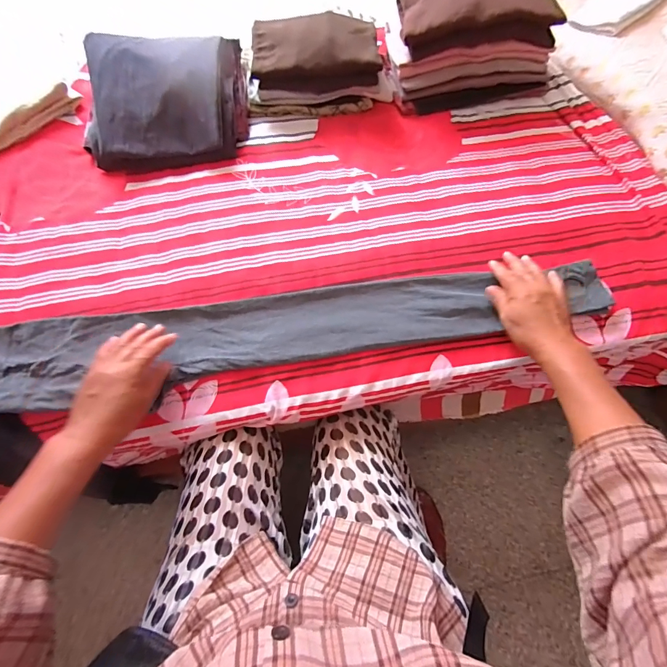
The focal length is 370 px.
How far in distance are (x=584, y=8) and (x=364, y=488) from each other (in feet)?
3.40

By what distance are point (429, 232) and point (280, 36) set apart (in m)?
0.47

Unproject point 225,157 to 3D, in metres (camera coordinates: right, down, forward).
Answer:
(-0.195, -0.318, 0.667)

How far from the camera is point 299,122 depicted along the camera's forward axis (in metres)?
0.73

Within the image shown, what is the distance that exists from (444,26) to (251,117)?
37.5cm

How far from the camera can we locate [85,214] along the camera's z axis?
2.025 feet

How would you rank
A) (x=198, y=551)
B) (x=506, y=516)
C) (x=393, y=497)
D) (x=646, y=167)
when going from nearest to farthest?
(x=198, y=551) < (x=393, y=497) < (x=646, y=167) < (x=506, y=516)

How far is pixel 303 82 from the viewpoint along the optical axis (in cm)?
69.1

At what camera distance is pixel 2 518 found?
0.34 m

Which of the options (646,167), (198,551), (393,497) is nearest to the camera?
(198,551)

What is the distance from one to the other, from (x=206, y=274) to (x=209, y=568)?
39.1cm

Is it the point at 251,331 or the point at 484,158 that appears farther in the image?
the point at 484,158

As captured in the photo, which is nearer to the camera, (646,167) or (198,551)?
(198,551)

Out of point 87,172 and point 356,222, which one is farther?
point 87,172

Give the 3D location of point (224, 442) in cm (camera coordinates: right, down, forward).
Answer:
(-15.1, 15.1, 51.0)

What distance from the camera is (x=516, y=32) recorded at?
26.14 inches

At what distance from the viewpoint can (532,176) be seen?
2.096 ft

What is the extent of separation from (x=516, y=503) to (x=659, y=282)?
557mm

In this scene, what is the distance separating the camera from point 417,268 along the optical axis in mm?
569

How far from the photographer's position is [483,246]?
0.58 metres

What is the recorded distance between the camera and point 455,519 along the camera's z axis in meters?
0.84

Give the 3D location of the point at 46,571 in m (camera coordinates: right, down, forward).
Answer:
(-0.258, 0.213, 0.332)

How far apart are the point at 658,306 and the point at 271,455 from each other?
1.999ft
